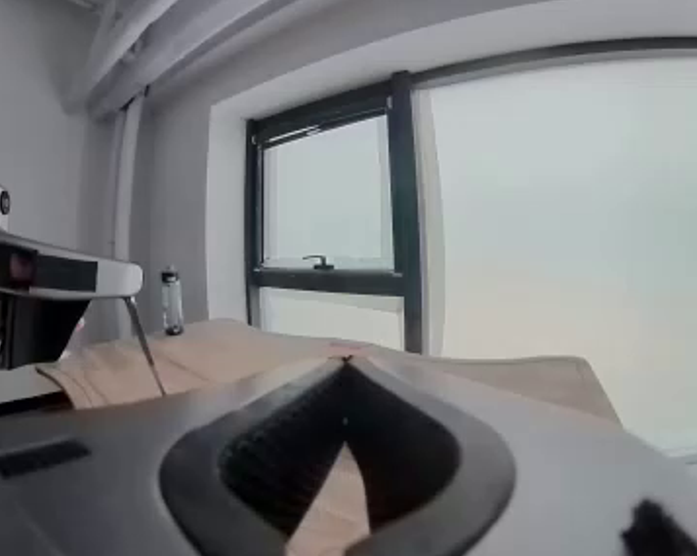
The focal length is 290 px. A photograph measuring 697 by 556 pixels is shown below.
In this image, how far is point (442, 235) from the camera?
3.822 feet

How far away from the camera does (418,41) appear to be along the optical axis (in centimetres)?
82.2

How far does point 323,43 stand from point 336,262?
0.975 metres

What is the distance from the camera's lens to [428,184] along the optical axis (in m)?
1.152

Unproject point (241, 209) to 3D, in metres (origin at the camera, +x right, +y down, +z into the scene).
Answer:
(-0.586, -0.356, 1.513)

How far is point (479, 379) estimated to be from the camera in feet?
2.189

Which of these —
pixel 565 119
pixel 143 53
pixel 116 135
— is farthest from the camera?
pixel 116 135

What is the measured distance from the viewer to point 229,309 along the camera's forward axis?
58.77 inches

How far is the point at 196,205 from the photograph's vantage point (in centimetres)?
136.6

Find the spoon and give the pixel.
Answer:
[139,338]

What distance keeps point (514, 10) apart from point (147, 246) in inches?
87.54

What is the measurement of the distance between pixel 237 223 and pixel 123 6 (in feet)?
6.171

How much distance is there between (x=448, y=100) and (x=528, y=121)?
34.7 centimetres

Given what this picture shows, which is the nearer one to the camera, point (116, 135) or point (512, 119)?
point (512, 119)

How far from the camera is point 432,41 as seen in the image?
2.688 feet

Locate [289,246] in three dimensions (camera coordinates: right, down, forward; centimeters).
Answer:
(-31.0, -16.0, 154.1)

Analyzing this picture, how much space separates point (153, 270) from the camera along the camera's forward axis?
1.650 m

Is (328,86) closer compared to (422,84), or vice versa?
(422,84)
